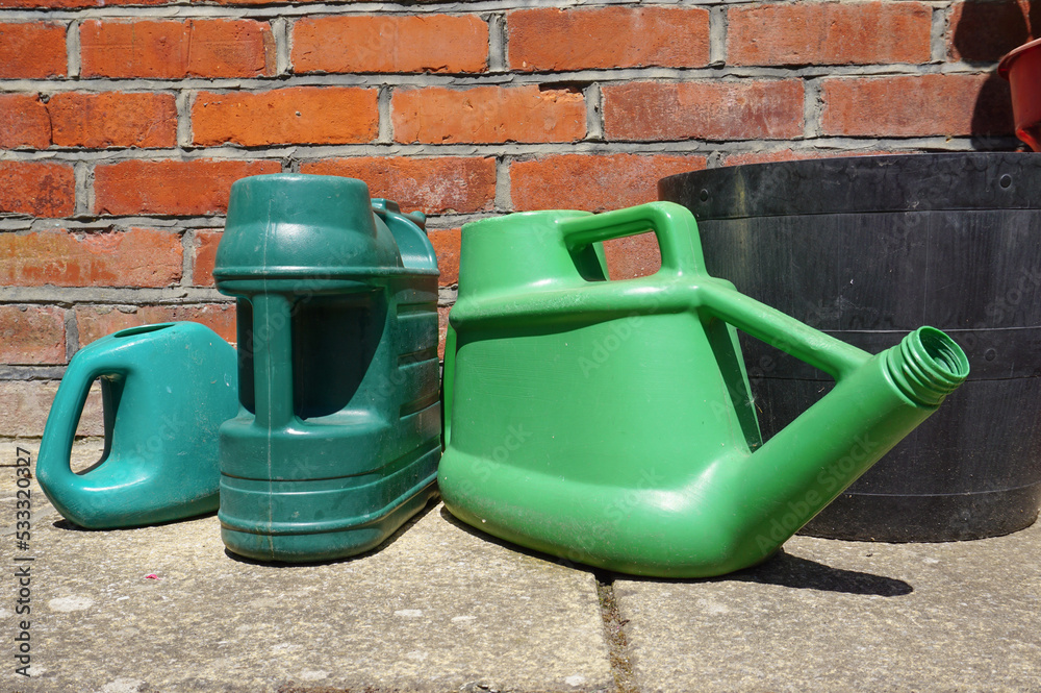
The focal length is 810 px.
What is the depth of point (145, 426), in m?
1.058
